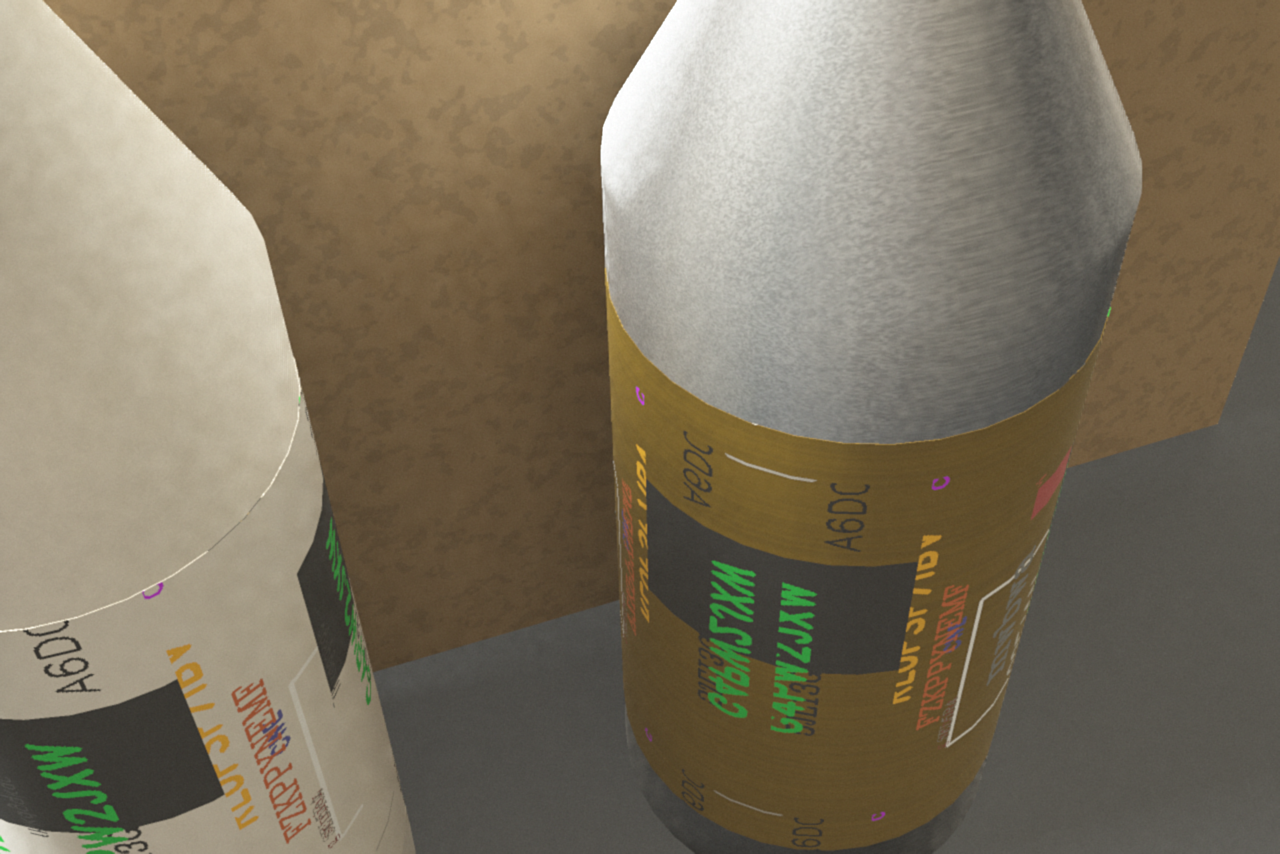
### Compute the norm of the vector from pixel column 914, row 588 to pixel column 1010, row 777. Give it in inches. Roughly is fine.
About 4 inches, straight-line.

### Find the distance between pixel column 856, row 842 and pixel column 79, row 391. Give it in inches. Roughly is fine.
Best guess: 6 inches.

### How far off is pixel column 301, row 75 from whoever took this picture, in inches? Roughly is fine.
Approximately 8 inches.

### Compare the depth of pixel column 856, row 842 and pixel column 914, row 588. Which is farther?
Pixel column 856, row 842, it's more distant.

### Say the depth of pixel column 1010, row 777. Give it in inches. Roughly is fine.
The depth is 11 inches.

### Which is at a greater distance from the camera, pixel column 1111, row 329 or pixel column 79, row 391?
The more distant is pixel column 1111, row 329.

